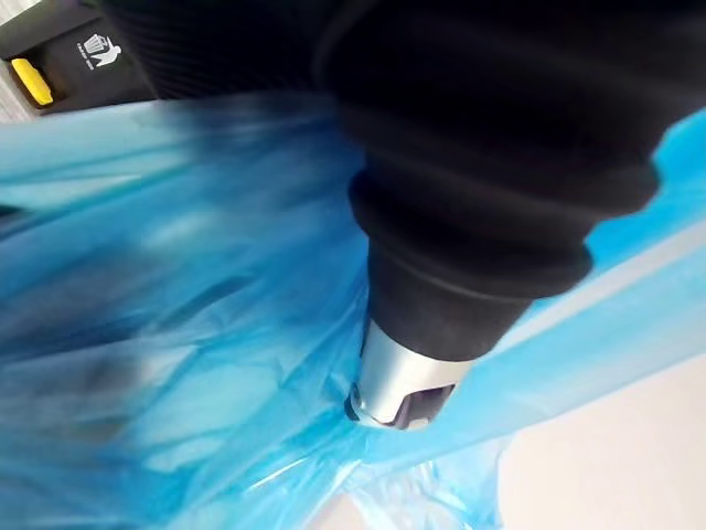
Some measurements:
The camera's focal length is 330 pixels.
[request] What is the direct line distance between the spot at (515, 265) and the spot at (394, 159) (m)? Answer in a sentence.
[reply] That's roughly 0.054 m.
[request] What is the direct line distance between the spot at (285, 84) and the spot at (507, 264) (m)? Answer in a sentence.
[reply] That's roughly 0.100 m.
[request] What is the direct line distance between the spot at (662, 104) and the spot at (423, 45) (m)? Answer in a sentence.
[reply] That's roughly 0.055 m.
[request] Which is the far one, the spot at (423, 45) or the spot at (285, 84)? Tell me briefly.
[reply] the spot at (285, 84)
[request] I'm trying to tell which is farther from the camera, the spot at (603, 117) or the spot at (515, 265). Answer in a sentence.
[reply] The spot at (515, 265) sits farther back.
